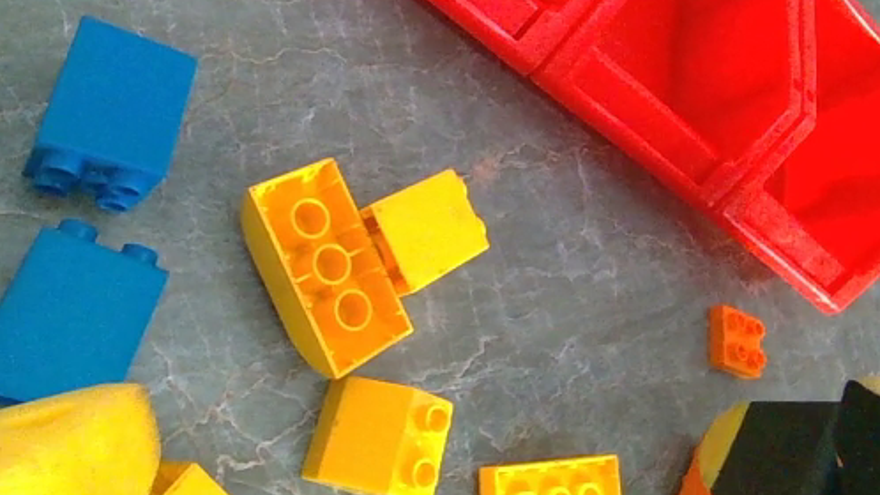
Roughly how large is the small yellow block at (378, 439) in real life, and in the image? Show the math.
Actual size ≈ 4.1 cm
Edge pixels: (317, 424), (443, 455)
Size in the image = √((443 - 317)² + (455 - 424)²) = 130 px
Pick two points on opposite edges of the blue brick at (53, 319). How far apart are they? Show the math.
Actual size ≈ 3.2 cm
Edge pixels: (2, 297), (133, 354)
Size in the image = √((133 - 2)² + (354 - 297)²) = 143 px
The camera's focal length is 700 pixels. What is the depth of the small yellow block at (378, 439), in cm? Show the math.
Distance = focal length × actual size / size in the image = 700 × 4.1 / 130 = 22.1 cm
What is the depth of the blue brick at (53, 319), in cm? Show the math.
Distance = focal length × actual size / size in the image = 700 × 3.2 / 143 = 15.7 cm
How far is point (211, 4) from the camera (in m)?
0.25
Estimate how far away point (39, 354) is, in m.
0.16
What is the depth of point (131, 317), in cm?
17.2
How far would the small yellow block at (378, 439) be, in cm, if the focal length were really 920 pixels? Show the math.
Distance = focal length × actual size / size in the image = 920 × 4.1 / 130 = 29.0 cm
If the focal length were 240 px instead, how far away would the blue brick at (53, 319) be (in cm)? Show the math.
Distance = focal length × actual size / size in the image = 240 × 3.2 / 143 = 5.4 cm
